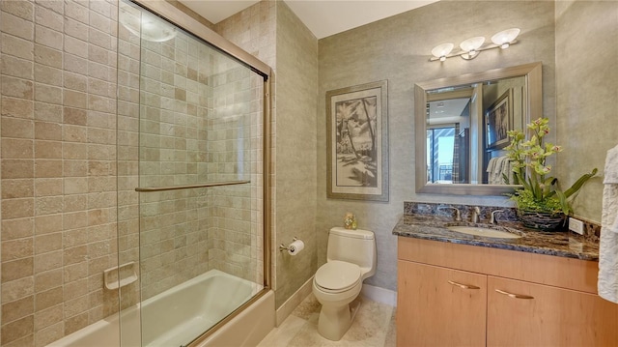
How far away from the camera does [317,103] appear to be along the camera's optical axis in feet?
7.35

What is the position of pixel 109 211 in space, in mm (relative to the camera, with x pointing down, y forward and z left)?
(228, 1308, 1209)

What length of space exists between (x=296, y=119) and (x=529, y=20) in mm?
1817

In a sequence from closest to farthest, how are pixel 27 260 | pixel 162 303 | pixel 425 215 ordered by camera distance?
pixel 27 260, pixel 162 303, pixel 425 215

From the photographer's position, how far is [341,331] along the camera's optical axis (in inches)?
62.3

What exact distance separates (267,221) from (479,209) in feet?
5.29

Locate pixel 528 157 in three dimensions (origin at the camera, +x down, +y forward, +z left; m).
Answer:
(-0.11, 1.47, -1.50)

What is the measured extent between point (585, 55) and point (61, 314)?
3172 millimetres

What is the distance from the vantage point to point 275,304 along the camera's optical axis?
1705 mm

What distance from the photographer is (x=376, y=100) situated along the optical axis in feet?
6.48

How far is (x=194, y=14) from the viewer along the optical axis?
6.15 feet

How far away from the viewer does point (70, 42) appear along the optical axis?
3.79 ft

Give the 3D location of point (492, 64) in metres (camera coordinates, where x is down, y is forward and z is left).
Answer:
(-0.81, 1.61, -1.37)

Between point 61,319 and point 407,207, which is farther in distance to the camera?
point 407,207

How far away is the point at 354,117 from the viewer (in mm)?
2066

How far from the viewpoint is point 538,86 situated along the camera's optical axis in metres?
1.48

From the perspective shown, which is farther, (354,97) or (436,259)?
(354,97)

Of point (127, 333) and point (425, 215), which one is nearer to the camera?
point (127, 333)

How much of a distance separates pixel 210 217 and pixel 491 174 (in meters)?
2.20

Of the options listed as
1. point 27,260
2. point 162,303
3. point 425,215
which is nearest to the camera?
point 27,260

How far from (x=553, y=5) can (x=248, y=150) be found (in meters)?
2.37

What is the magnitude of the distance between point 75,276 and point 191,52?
4.92ft

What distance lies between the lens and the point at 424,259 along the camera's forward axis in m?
1.29
